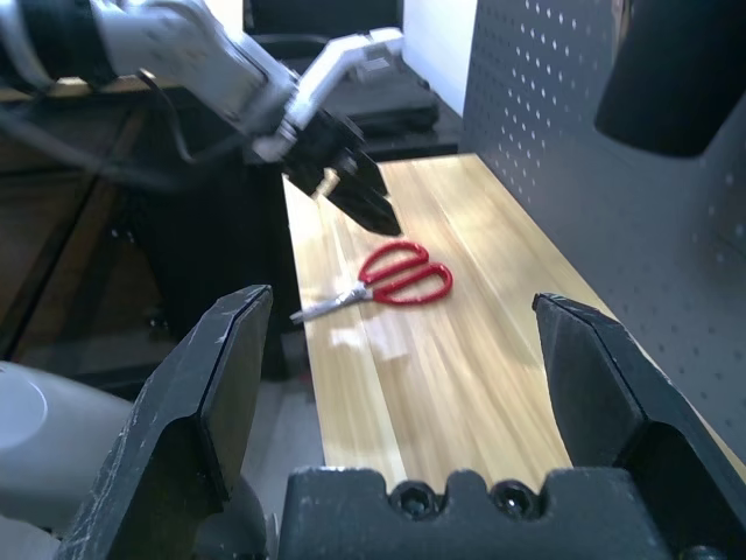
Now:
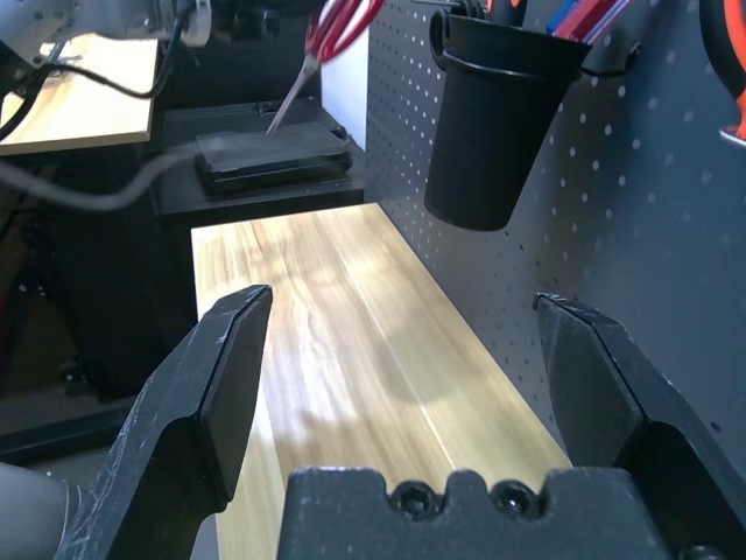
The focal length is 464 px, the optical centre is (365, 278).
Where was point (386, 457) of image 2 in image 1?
[507, 422]
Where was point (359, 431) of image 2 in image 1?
[475, 391]
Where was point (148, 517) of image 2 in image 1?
on the gripper
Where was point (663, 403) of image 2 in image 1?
on the gripper
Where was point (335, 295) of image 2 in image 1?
[438, 247]
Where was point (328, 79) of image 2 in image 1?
[412, 30]
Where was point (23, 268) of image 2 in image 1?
[116, 214]
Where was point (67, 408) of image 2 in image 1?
[150, 353]
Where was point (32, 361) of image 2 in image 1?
[118, 306]
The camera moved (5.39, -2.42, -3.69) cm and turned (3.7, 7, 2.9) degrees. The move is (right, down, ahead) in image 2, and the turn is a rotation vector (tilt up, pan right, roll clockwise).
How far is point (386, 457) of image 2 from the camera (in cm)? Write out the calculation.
Match in image 1: (507, 422)
Lens distortion: small
With the camera's turn undone = (507, 422) rotated by (-3.7, -7, -2.9) degrees = (457, 445)
Shift in x = 457 - 386 = 71 px
Pixels from centre = 457 - 365 = 92 px
Depth = (focal length × move right - pixels from centre × move ahead) / shift = (464 × 5.39 - 92 × (-3.69)) / 71 = (2500.96 - (-339.48)) / 71 = 2840.44 / 71 = 40.0 cm
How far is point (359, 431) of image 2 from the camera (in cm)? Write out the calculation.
Match in image 1: (475, 391)
Lens distortion: small
With the camera's turn undone = (475, 391) rotated by (-3.7, -7, -2.9) degrees = (424, 416)
Shift in x = 424 - 359 = 65 px
Pixels from centre = 424 - 365 = 59 px
Depth = (focal length × move right - pixels from centre × move ahead) / shift = (464 × 5.39 - 59 × (-3.69)) / 65 = (2500.96 - (-217.71)) / 65 = 2718.67 / 65 = 41.8 cm
